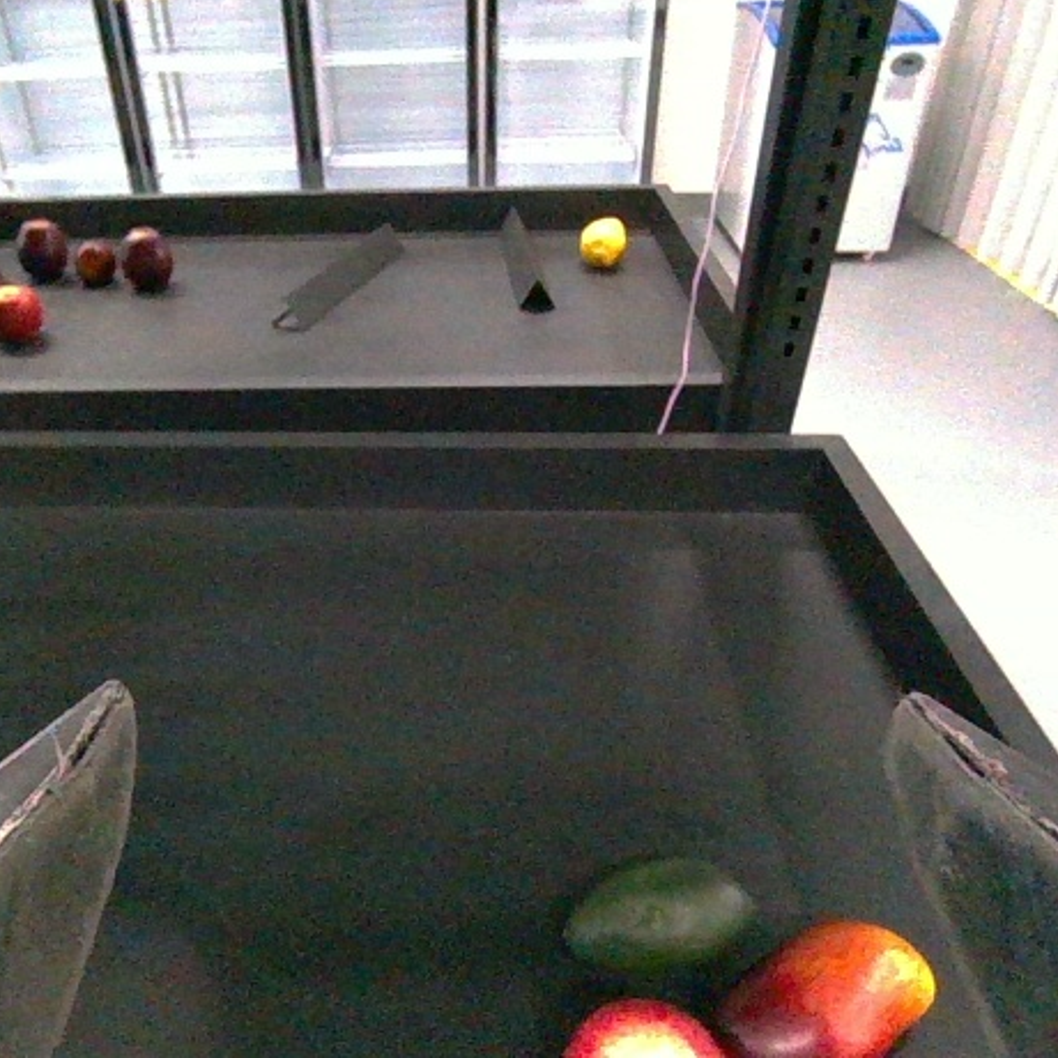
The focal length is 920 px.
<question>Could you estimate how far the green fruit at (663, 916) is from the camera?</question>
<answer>46.2 centimeters</answer>
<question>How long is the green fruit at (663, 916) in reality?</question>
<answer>9.5 centimeters</answer>
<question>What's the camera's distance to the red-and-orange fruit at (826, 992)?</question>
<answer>41.5 centimeters</answer>
